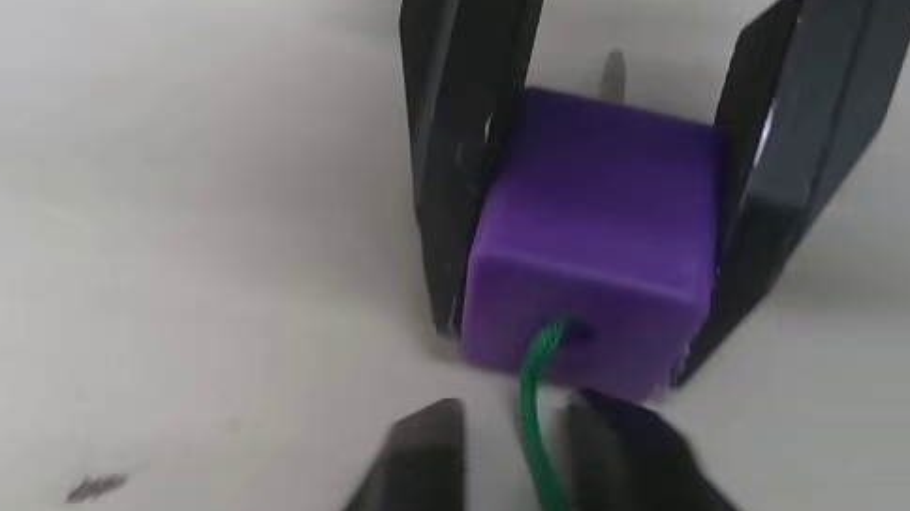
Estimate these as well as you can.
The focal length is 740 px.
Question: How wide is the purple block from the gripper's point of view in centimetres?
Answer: 2.8 cm.

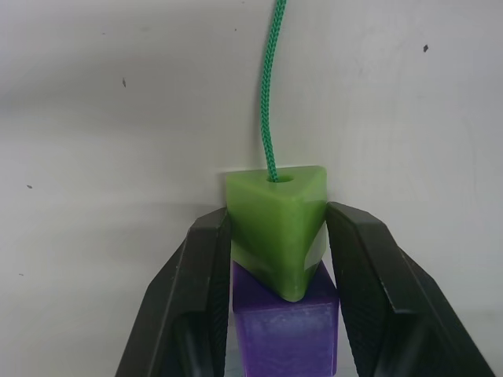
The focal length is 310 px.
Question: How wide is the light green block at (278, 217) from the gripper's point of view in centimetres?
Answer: 2.8 cm.

